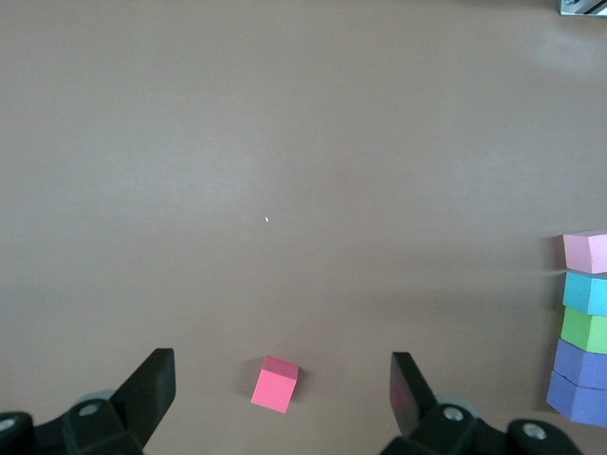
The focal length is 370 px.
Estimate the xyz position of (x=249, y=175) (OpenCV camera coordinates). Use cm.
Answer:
(-9.7, -9.6, 63.5)

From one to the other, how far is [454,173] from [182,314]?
0.534 m

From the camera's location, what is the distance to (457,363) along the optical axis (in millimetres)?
647

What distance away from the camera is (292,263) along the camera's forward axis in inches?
25.26

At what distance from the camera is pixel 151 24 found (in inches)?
24.56

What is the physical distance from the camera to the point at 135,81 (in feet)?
2.064

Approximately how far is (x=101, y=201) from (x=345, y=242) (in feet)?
1.419

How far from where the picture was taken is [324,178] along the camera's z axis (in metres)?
0.633

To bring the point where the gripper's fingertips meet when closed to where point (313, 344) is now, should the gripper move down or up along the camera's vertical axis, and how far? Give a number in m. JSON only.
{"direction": "down", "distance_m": 0.137}

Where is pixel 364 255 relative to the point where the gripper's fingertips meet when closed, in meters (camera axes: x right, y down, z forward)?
(0.111, -0.021, 0.475)

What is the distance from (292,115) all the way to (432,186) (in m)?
0.268

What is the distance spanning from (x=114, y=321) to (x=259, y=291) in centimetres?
26.7

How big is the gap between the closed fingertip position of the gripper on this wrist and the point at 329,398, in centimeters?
54.6

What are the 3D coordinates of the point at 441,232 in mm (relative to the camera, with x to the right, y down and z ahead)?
(234, 2, 635)

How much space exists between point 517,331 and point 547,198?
237mm

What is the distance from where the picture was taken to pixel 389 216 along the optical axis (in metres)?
0.635

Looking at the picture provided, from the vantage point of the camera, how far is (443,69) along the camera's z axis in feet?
2.034

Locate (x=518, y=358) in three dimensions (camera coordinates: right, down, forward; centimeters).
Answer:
(37.5, 22.5, 64.5)

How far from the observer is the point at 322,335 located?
64.8 centimetres

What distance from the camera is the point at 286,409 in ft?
2.152

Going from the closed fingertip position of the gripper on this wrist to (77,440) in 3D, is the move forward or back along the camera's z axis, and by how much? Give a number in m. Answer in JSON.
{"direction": "back", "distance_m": 0.073}

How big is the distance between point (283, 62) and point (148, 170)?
0.976ft
